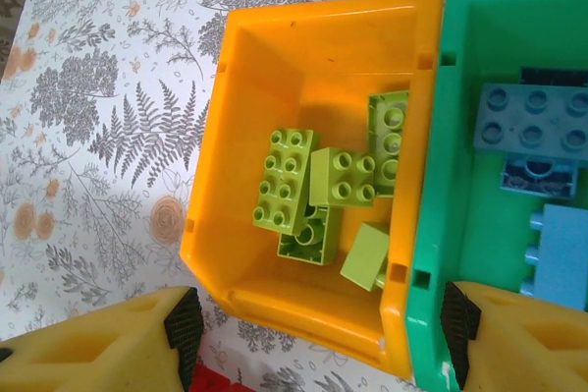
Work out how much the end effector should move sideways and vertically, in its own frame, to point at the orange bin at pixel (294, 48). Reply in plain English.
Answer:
The alignment correction needed for the orange bin at pixel (294, 48) in the gripper's own frame is 1.3 centimetres left and 3.2 centimetres up.
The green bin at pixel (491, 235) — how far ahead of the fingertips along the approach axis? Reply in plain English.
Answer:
For the fingertips to be even with the green bin at pixel (491, 235), the arm must advance 9.8 centimetres.
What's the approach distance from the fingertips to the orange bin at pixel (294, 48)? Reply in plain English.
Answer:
In the pointing direction, the distance still to close between the jaws and the orange bin at pixel (294, 48) is 16.8 centimetres.
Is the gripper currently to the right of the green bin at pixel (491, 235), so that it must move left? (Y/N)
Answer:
N
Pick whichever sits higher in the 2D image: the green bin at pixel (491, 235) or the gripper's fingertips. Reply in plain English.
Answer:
The green bin at pixel (491, 235) is higher in the 2D image.
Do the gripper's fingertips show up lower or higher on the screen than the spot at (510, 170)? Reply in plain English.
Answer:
The gripper's fingertips are lower in the photo.
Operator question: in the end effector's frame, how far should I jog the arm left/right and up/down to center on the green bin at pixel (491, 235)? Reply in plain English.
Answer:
To line the gripper up with the green bin at pixel (491, 235) in its own frame, it should move 9.4 centimetres right and 5.4 centimetres down.
